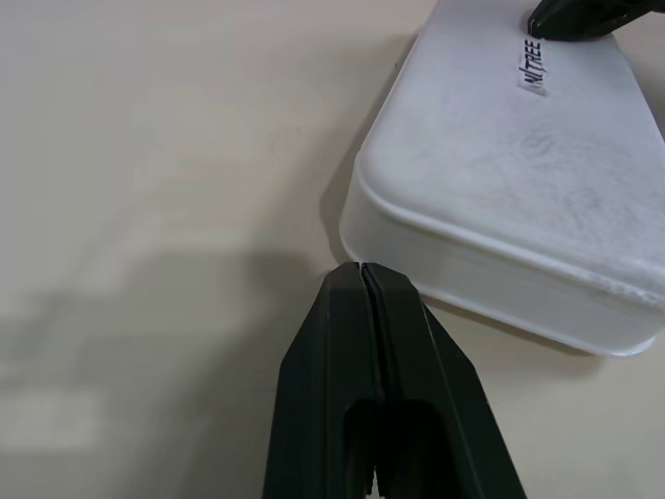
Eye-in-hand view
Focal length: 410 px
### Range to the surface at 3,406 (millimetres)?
Depth: 83 millimetres.

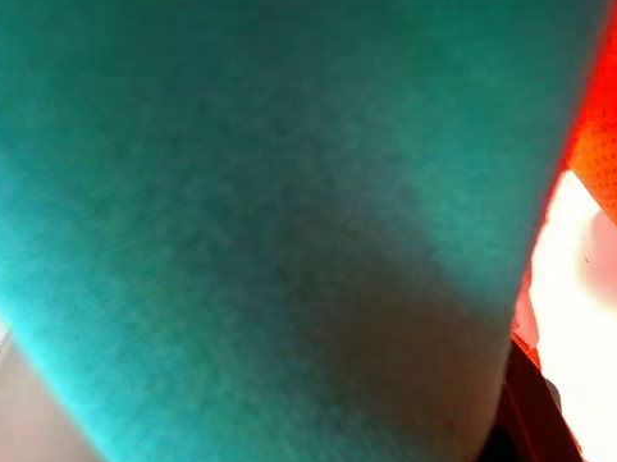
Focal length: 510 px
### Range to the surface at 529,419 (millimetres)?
Depth: 62 millimetres.

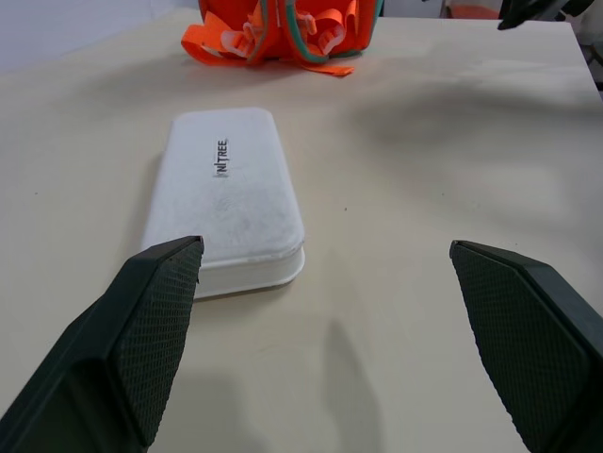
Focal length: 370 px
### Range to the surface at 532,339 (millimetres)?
Depth: 68 millimetres.

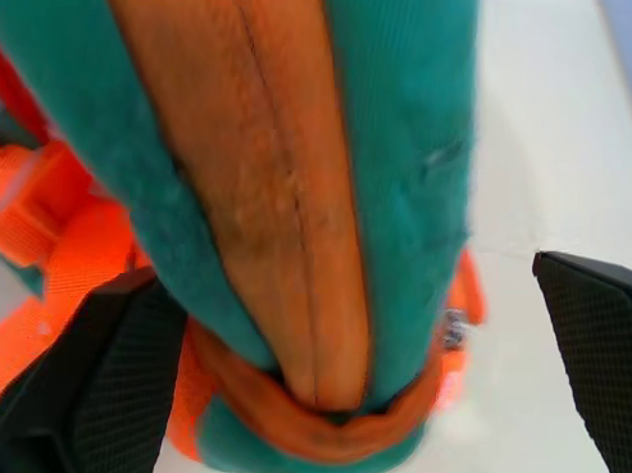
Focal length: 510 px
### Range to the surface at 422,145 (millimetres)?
Depth: 62 millimetres.

